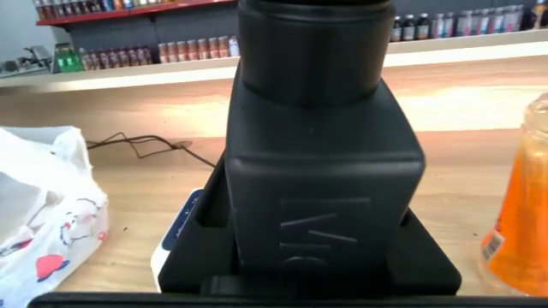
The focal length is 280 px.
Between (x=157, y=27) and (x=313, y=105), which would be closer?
(x=313, y=105)

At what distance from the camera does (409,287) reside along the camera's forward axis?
6.4cm

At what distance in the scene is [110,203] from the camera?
45.5cm

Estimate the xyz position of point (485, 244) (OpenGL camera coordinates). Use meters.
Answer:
(0.201, -0.085, -0.261)

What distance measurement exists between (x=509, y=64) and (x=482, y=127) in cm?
12.0

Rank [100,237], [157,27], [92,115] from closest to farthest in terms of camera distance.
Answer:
[100,237]
[92,115]
[157,27]

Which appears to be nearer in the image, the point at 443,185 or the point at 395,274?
the point at 395,274

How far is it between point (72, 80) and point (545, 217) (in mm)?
732

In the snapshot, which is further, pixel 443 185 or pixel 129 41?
pixel 129 41

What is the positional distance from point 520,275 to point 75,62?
96.54 inches

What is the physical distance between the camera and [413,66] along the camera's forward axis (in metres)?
0.49

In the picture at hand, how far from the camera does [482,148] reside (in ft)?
1.55

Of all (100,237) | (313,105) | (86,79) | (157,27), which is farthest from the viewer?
(157,27)

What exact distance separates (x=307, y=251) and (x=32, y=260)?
14.21 inches

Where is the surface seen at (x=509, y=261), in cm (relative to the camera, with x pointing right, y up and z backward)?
(20.0, -9.1, -23.4)

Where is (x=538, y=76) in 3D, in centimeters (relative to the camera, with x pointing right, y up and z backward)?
(44.2, 12.9, -46.0)

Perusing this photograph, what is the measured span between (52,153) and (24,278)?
16.2 centimetres

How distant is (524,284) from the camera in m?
0.23

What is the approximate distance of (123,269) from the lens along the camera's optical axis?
326 millimetres

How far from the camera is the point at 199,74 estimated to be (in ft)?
1.63

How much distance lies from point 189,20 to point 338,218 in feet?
6.53

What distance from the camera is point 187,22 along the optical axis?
69.99 inches

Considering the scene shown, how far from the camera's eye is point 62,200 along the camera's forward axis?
35.4 cm
